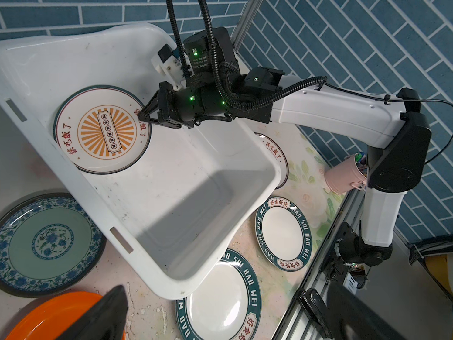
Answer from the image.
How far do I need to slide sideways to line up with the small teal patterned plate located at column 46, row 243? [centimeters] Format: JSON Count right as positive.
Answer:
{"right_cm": -28.9}
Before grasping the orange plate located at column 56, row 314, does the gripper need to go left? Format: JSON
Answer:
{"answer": true}
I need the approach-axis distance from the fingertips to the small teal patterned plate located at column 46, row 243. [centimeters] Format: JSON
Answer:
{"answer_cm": 19.4}
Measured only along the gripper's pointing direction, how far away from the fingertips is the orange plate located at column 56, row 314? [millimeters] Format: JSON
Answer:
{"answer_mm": 124}
